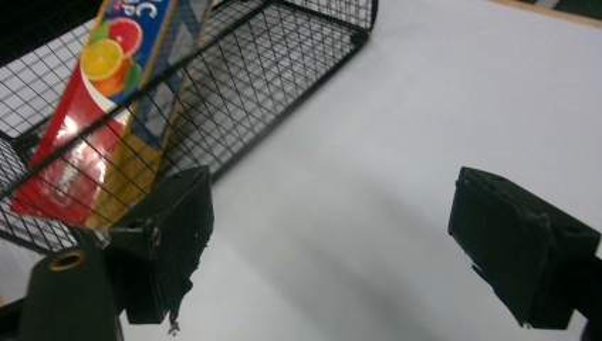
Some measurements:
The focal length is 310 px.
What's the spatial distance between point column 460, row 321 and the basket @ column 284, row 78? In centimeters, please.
My estimate is 24.0 centimeters.
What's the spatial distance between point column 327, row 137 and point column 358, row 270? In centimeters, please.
My estimate is 11.2 centimeters.
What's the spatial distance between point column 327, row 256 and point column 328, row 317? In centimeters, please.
My estimate is 3.7 centimeters.
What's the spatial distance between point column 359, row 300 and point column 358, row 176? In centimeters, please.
My estimate is 8.8 centimeters.
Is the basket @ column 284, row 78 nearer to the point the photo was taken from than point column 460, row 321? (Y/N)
N
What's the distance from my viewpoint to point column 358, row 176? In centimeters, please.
23.5 centimeters.
